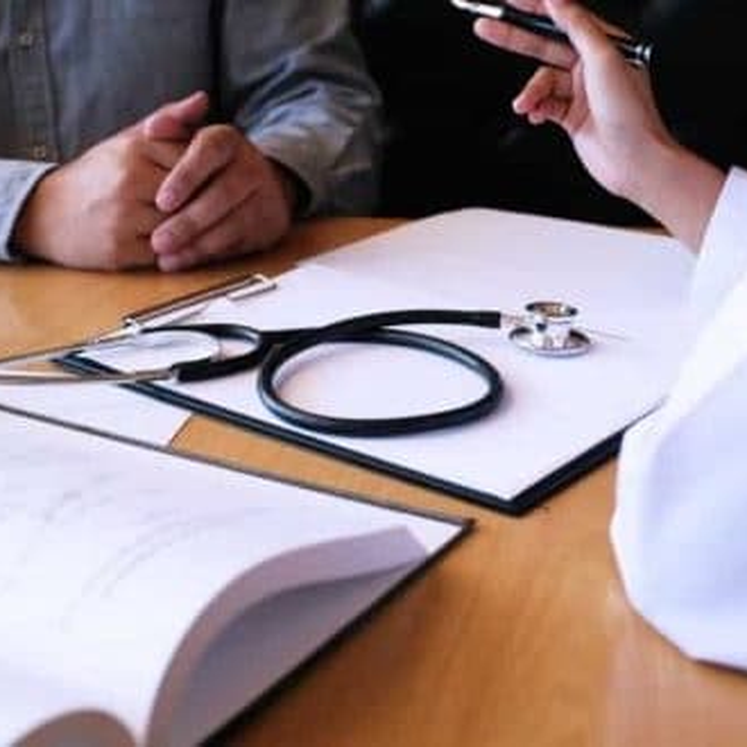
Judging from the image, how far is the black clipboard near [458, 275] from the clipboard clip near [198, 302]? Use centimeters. Around 16.9 centimeters, point to point.
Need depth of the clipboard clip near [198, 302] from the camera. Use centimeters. Approximately 115.7 centimeters.
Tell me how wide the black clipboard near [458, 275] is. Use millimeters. I'd put it at 189 millimeters.
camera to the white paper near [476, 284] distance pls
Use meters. That's 1.189 meters.
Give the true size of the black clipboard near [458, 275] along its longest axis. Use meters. It measures roughly 0.384 meters.
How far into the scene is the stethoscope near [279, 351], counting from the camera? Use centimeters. Looks like 103.3 centimeters.
